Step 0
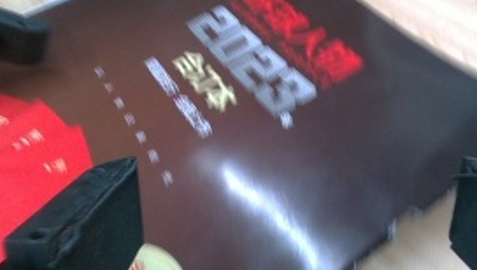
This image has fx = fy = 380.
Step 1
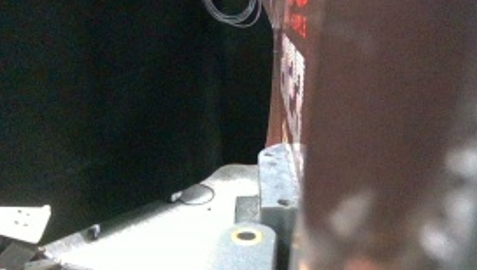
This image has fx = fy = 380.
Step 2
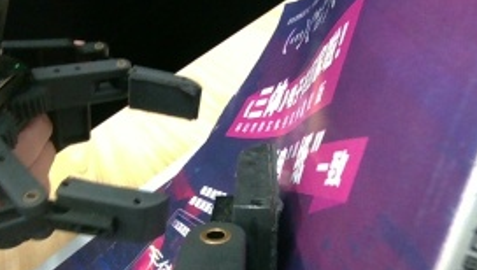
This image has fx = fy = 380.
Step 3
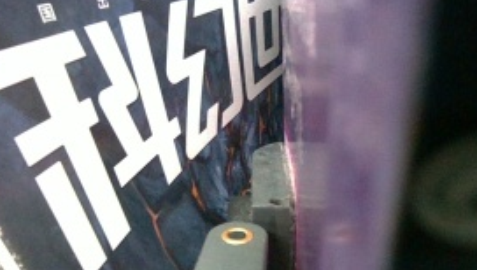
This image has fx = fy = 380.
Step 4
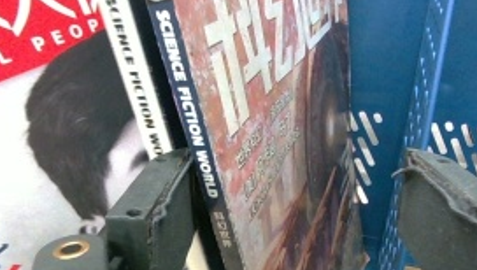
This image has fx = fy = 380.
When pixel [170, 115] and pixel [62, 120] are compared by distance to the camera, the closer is pixel [170, 115].
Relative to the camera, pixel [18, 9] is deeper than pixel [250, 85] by 70mm.
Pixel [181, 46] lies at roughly 73mm from the camera.
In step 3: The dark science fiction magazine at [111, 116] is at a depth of 78mm.
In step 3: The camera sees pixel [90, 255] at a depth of 71mm.
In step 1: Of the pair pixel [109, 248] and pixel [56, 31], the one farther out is pixel [109, 248].
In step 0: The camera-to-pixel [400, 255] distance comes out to 148mm.
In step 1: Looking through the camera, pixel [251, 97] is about 1715mm away.
